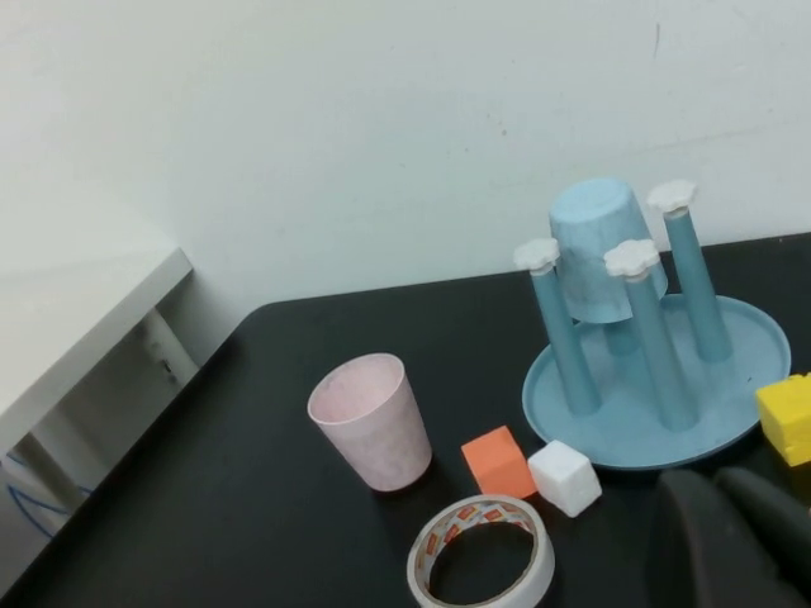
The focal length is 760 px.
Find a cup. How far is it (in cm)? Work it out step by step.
Pixel: (370, 419)
Edge pixels: (346, 362), (392, 492)
Size in the image = √((392 − 346)² + (492 − 362)²) = 138 px
Real size ≈ 9.9 cm
Distance = focal length × real size ÷ size in the image = 760 × 9.9 ÷ 138 = 54.5 cm
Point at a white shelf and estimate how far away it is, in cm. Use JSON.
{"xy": [89, 318], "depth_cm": 90.5}
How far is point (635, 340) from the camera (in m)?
0.551
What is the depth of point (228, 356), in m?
0.846
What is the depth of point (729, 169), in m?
0.618
